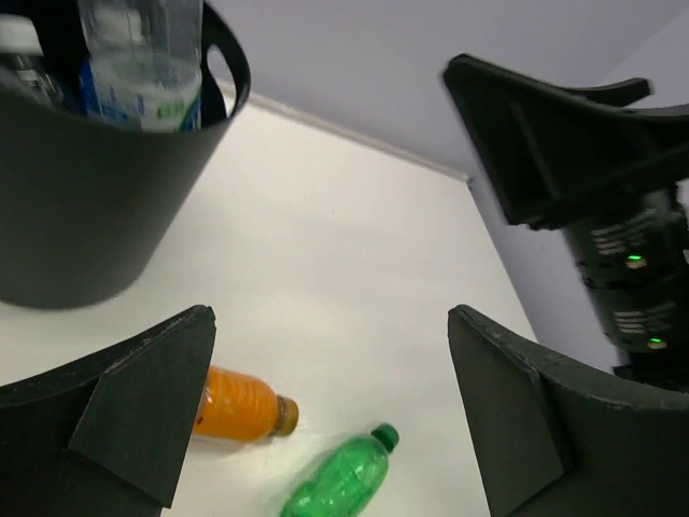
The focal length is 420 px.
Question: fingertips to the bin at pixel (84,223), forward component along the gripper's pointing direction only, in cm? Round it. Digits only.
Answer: 12

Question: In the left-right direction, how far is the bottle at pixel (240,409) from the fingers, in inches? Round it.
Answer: left by 3

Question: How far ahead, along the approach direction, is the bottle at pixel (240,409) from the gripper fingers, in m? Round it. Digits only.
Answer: 0.05

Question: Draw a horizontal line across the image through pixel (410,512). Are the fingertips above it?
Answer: yes

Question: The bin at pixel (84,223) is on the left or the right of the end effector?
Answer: left

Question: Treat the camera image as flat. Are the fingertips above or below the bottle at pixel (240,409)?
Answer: above

